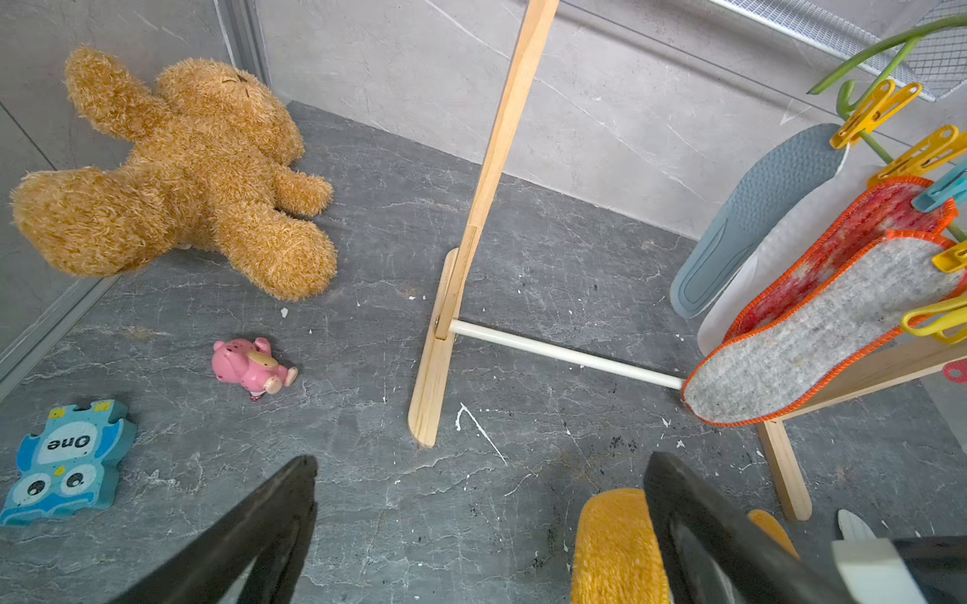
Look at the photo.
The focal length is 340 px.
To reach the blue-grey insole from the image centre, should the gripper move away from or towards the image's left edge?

away from

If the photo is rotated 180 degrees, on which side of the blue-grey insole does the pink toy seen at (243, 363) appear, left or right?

right

